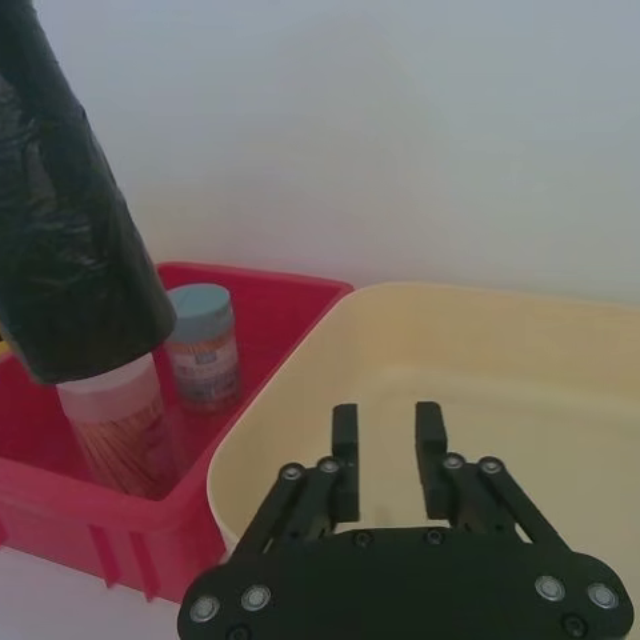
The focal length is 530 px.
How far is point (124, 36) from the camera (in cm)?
41.7
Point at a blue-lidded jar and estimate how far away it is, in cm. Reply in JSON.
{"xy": [202, 343], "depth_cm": 34.1}
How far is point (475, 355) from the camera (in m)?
0.397
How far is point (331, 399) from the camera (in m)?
0.355
